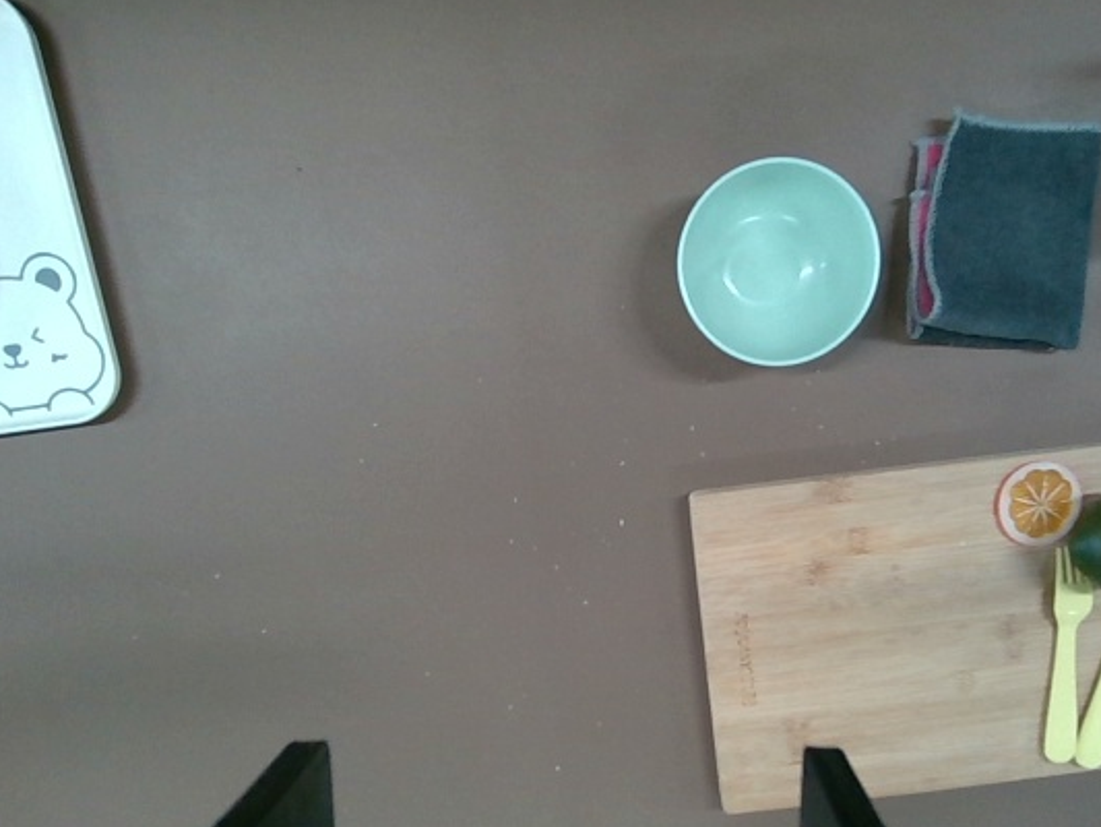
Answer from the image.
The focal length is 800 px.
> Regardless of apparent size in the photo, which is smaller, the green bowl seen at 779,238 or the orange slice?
orange slice
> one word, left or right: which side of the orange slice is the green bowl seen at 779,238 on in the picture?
left
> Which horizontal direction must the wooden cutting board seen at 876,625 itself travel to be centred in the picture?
left
